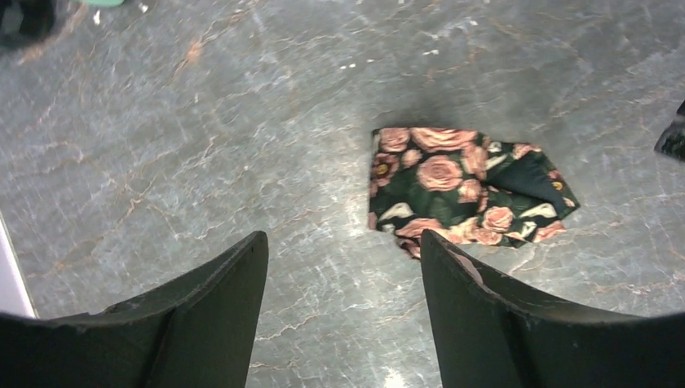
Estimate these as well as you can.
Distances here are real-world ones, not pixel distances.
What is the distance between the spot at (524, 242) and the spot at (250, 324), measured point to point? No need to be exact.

Estimated: 213mm.

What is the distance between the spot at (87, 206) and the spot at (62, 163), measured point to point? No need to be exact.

Estimated: 47mm.

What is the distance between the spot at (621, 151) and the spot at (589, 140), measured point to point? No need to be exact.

Estimated: 22mm.

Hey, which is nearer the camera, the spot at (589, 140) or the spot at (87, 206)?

The spot at (589, 140) sits closer.

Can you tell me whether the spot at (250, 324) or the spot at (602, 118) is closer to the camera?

The closer one is the spot at (250, 324).

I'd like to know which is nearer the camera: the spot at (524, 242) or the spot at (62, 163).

The spot at (524, 242) is the nearer one.

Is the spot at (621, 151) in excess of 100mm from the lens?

yes

